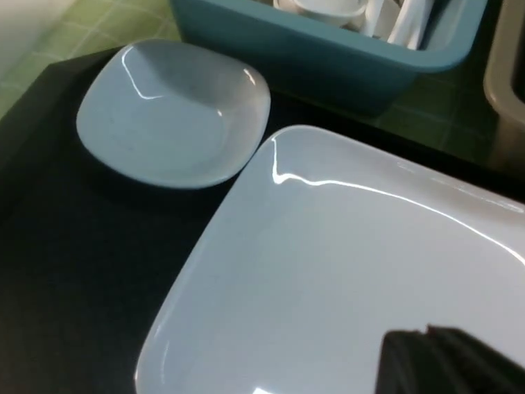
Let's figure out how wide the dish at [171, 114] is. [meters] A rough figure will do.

0.13 m

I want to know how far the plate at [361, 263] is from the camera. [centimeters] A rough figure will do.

40 cm

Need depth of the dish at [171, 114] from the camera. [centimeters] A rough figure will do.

47 cm

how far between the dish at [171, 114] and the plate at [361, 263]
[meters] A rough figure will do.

0.18 m

